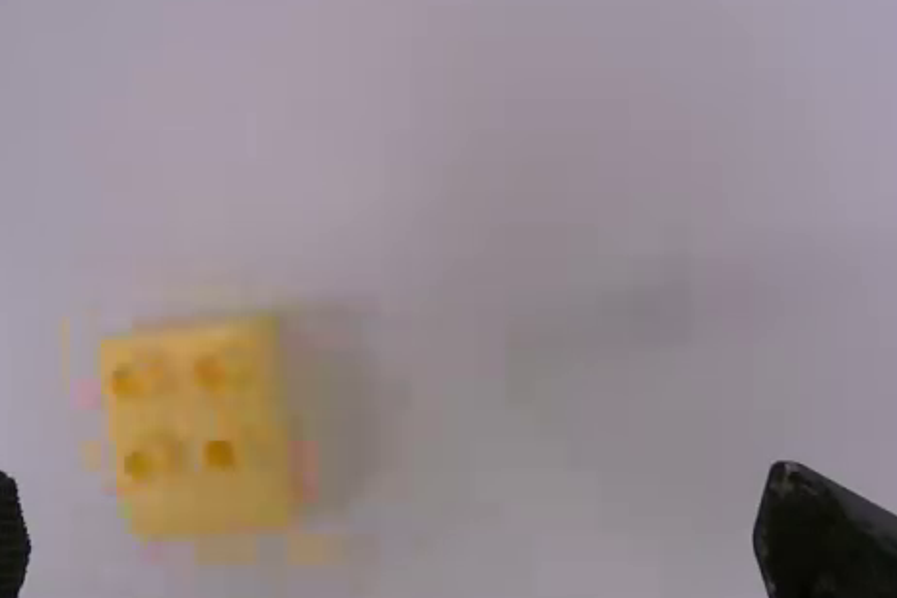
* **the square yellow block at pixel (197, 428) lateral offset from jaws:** 3 centimeters to the left
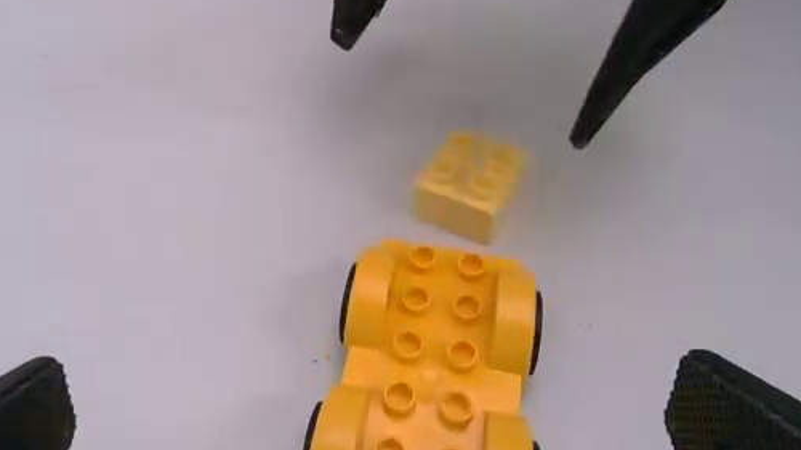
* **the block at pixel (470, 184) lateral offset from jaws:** 4 centimeters to the right
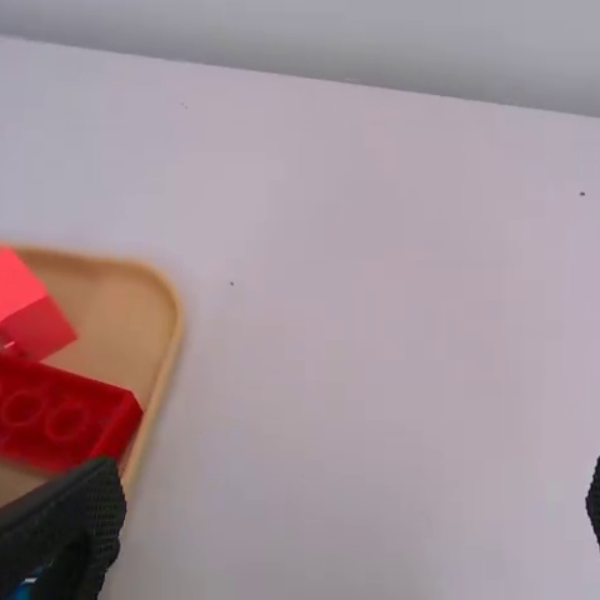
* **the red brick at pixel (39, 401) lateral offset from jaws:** 11 centimeters to the left
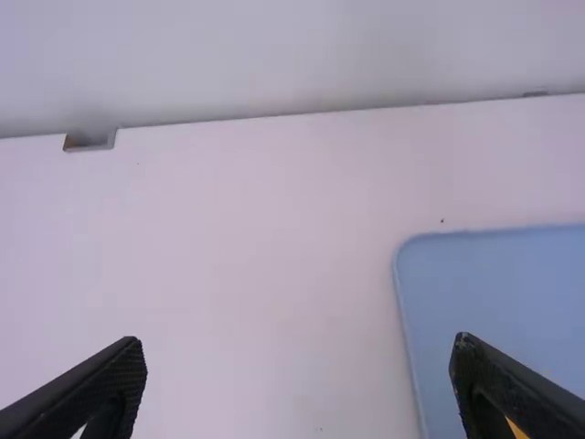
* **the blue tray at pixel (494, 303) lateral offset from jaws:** 19 centimeters to the right
